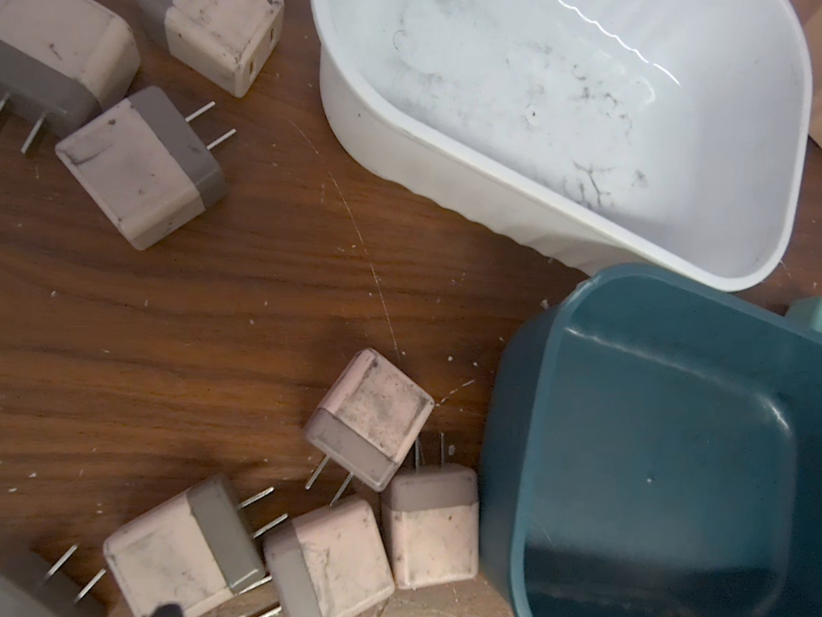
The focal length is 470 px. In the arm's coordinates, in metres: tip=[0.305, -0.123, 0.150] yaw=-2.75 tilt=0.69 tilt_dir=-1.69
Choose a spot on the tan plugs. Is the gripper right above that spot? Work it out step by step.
Tan plugs: pixel (328, 570)
Spot straight below the gripper: (309, 489)
Offset right in the picture ≈ 0.004 m
Offset up in the picture ≈ -0.025 m
Picture right, in the arm's axes = (cos(yaw), sin(yaw)) = (cos(-2.75), sin(-2.75)) = (-0.924, -0.382)
Picture up, in the arm's axes = (-sin(yaw), cos(yaw)) = (0.382, -0.924)
Move = offset right × picture right + offset up × picture up = 0.004 × (-0.924, -0.382) + (-0.025) × (0.382, -0.924) = (-0.013, 0.022) m
Target = tip + move = (0.305, -0.123) + (-0.013, 0.022) = (0.292, -0.101) m
Length of the move = √((-0.013)² + 0.022²) = 0.026 m
Lined up (within 0.02 m)? 0.026 ≥ 0.02, so no
